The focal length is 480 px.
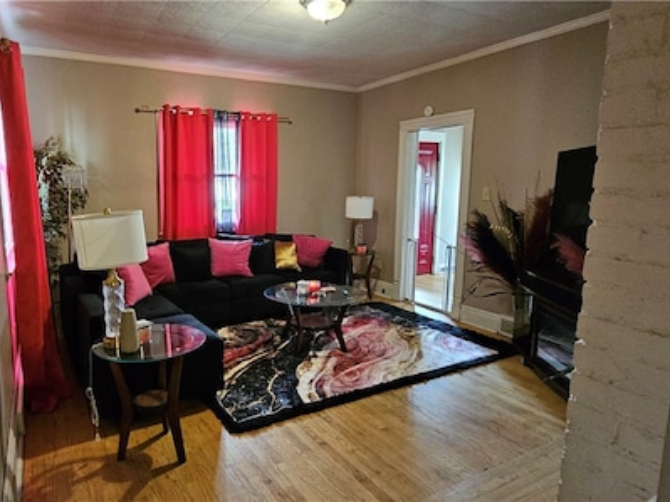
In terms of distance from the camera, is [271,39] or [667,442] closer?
[667,442]

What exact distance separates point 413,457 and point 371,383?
83cm

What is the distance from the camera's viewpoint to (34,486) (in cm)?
203

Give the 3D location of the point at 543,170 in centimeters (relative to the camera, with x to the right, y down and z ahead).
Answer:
(166, -66, 424)

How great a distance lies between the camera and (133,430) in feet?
8.39

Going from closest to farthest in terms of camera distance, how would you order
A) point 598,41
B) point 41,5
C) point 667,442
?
point 667,442 → point 41,5 → point 598,41

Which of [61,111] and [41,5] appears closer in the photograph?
[41,5]

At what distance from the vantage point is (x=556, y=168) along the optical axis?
3.81 meters

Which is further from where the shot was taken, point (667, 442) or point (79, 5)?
point (79, 5)

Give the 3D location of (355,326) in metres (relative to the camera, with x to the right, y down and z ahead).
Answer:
(0.16, 0.70, 4.56)

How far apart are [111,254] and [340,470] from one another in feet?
4.87

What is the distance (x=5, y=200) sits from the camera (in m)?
2.63

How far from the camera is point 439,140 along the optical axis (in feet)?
23.6

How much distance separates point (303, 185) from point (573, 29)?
117 inches

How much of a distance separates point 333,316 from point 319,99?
294 cm

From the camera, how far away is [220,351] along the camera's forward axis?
114 inches

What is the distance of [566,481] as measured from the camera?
4.90 ft

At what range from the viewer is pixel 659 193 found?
1234 millimetres

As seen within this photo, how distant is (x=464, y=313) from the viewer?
4975mm

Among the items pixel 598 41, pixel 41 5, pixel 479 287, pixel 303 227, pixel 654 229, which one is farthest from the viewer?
pixel 303 227

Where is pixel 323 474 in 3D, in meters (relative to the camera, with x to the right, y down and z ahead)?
(-0.07, 1.05, 2.30)

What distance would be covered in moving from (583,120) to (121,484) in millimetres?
3924

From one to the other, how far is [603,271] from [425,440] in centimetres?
165
